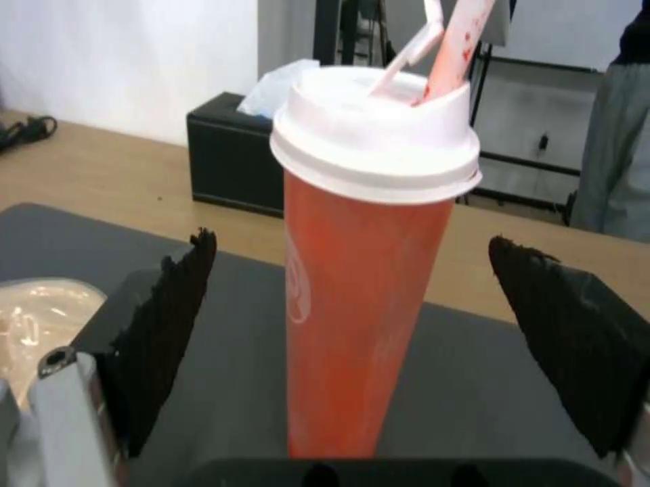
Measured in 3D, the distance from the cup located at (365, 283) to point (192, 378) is 6.7 inches.
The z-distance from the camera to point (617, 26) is 83.3 inches.
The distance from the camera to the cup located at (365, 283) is 5.3 inches.
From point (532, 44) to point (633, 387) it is 110.6 inches.
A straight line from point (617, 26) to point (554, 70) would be 14.2 inches long.
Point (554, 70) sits 94.0 inches from the camera.
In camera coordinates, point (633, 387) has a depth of 2.9 inches.
